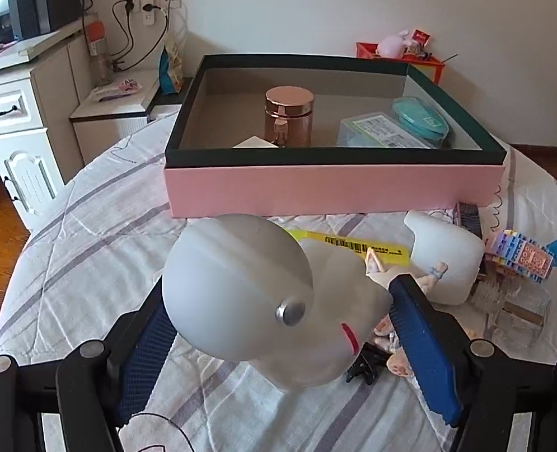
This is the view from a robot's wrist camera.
Query: Give me the depth of the surface at (509,121). In cm, please. Round it. Answer in JSON.
Result: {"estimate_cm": 162}
Query: Out of the surface at (326,22) and the surface at (44,190), which one is the farther away? Answer in JSON.
Result: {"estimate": "surface at (326,22)"}
Query: Which sits closer to the camera, the surface at (140,420) or the surface at (12,112), in this frame? Answer in JSON.
Result: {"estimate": "surface at (140,420)"}
